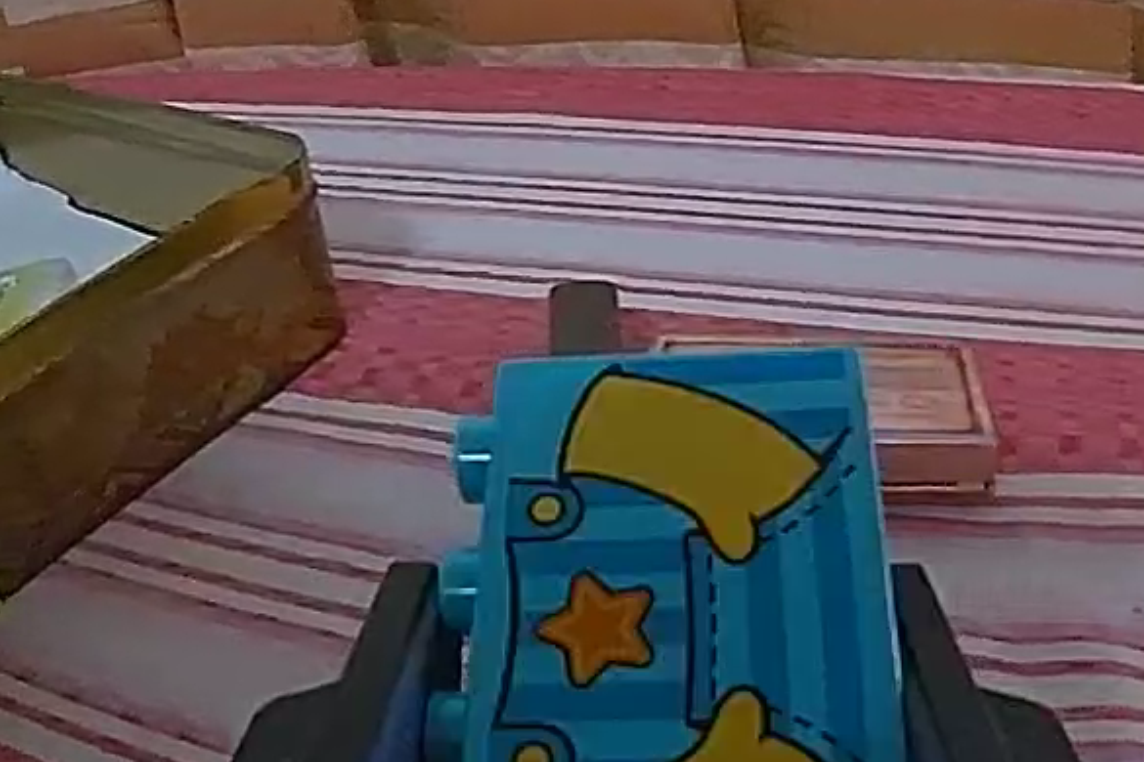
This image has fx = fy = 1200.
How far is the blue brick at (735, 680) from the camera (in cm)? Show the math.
True size ≈ 4.0 cm
Endpoints: (444, 684), (901, 678)
Apparent size = √((901 - 444)² + (684 - 678)²) = 457 px
Distance = focal length × true size / apparent size = 1200 × 4.0 / 457 = 10.5 cm
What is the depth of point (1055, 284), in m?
0.310
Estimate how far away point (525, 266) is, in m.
0.334
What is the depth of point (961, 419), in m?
0.239
